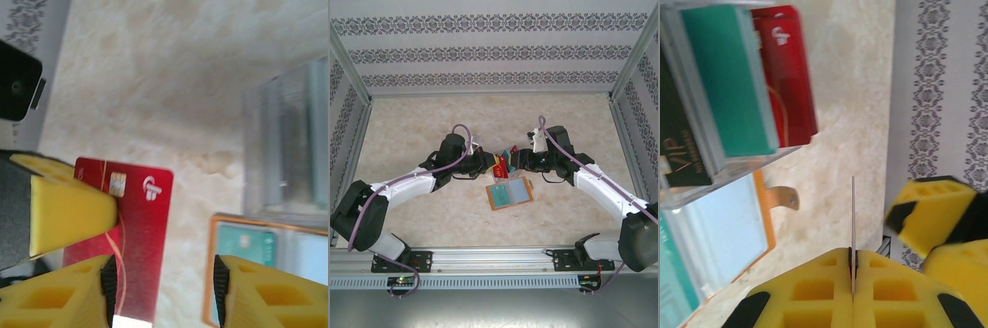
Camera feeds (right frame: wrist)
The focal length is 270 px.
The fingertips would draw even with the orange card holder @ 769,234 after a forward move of 14.2 cm.
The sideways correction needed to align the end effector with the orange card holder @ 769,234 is 8.5 cm left.
